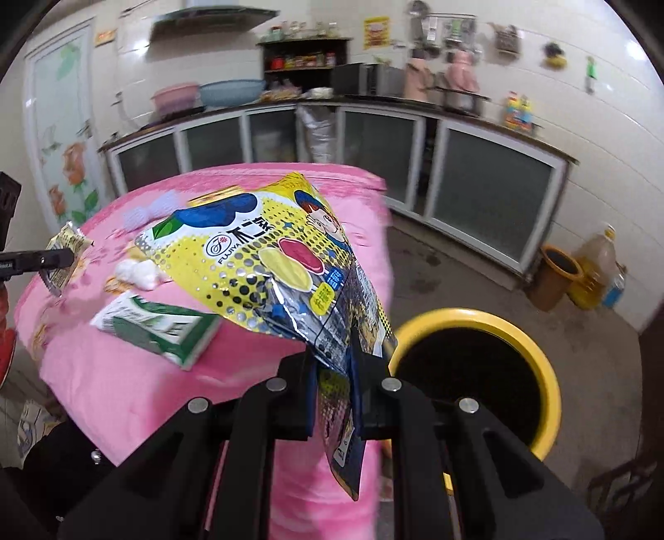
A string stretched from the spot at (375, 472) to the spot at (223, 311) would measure 192 mm.
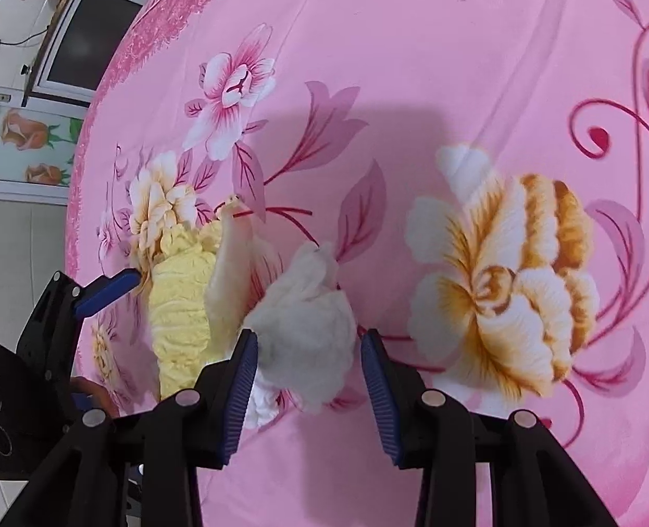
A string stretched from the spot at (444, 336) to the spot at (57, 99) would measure 1417 mm.
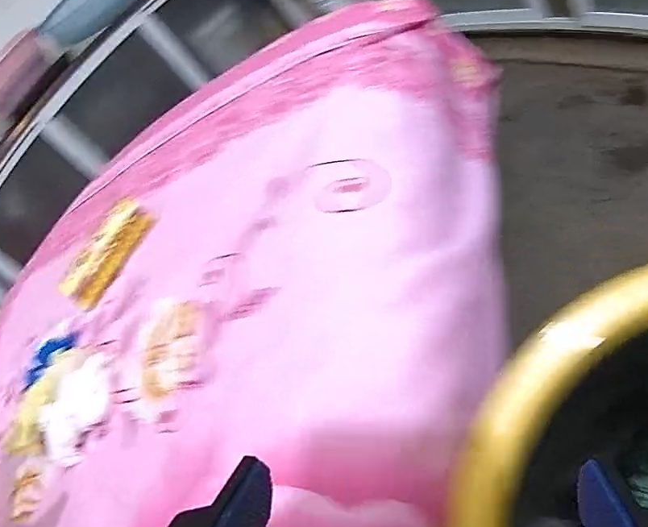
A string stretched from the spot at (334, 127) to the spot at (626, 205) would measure 674 mm.
